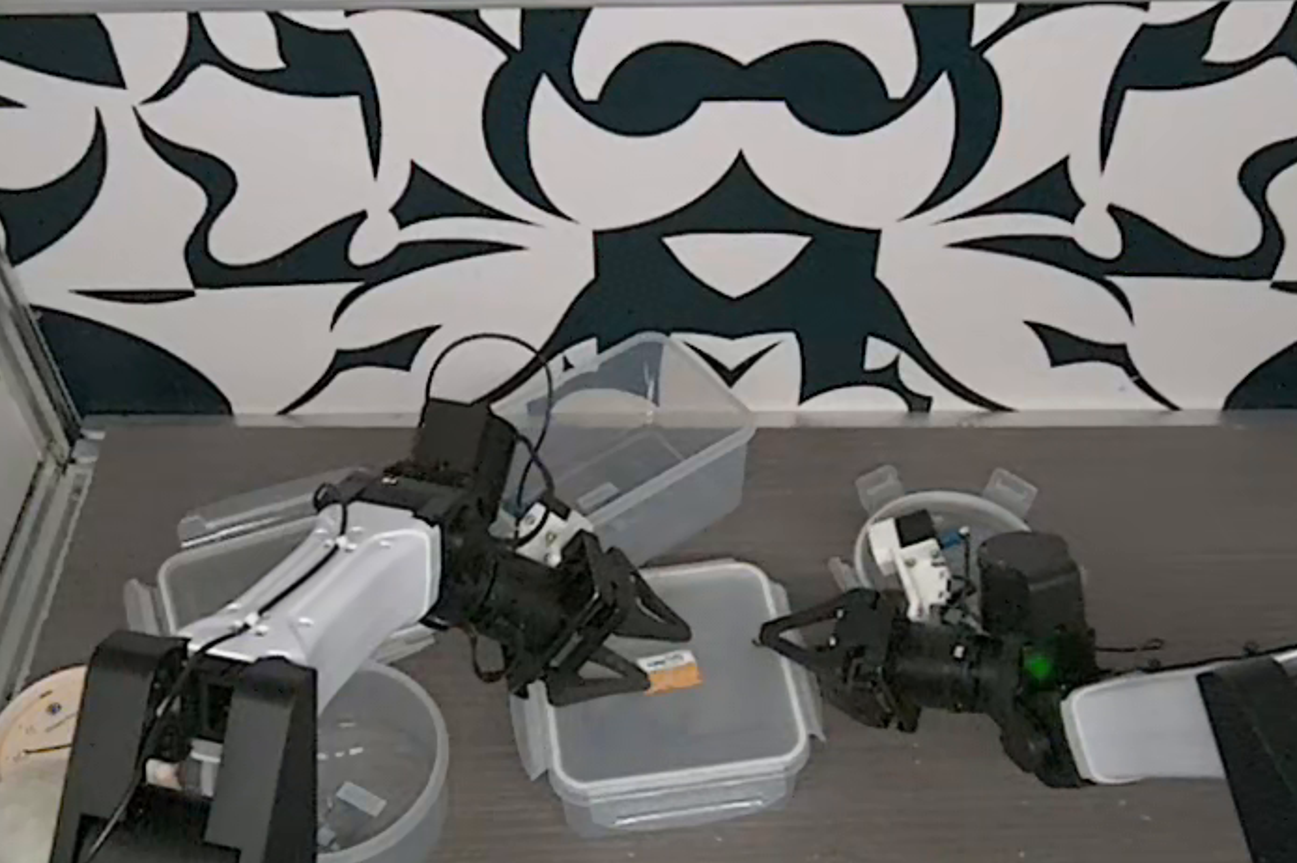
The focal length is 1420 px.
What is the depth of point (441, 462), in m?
0.84
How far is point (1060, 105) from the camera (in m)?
1.04
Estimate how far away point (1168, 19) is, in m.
0.99
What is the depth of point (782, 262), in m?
1.15
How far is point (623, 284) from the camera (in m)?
1.16
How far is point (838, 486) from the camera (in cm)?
117.0
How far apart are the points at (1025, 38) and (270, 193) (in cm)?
57.6
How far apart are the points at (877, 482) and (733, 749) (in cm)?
32.8
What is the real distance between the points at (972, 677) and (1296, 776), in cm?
32.8
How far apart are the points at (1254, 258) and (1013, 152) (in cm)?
23.4
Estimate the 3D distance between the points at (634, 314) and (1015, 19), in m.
0.36
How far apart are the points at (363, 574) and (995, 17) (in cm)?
62.3
